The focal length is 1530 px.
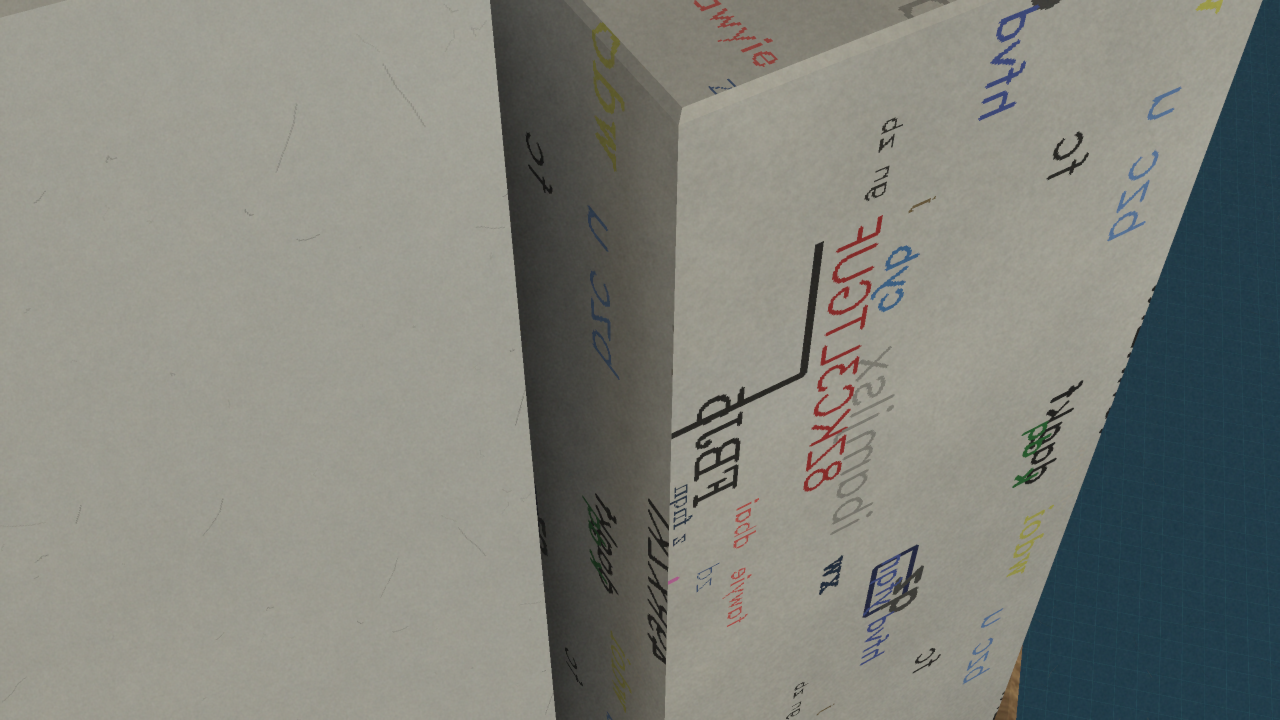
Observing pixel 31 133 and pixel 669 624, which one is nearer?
pixel 31 133

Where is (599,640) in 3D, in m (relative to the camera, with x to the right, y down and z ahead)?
(-0.005, 0.037, 0.202)

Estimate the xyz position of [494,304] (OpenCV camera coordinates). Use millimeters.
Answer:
(-13, -5, 133)

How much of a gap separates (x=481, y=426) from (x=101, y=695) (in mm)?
46

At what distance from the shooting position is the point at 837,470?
167 mm

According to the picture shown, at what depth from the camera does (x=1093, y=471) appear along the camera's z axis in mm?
1134

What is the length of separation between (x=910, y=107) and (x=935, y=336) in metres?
0.036

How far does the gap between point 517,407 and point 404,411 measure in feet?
0.039

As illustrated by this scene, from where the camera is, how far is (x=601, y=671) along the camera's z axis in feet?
0.681

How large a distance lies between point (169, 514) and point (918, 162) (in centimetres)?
7.3

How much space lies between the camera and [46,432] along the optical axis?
0.121 metres

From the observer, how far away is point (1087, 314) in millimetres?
174

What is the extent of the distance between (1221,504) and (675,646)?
1.030 meters

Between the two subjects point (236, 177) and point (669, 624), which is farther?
point (669, 624)

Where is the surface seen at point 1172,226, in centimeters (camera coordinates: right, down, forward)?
(5.9, -1.5, 17.0)

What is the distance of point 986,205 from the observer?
146 millimetres

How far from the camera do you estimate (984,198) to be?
0.477ft

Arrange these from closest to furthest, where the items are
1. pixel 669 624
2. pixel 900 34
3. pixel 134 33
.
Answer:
pixel 134 33 < pixel 900 34 < pixel 669 624

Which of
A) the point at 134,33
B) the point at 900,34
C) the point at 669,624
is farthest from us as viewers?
the point at 669,624

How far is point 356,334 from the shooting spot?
0.421ft

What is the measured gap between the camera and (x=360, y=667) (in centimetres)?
16.5

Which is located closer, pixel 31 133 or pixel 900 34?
pixel 31 133

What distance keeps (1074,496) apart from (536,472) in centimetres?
7.4
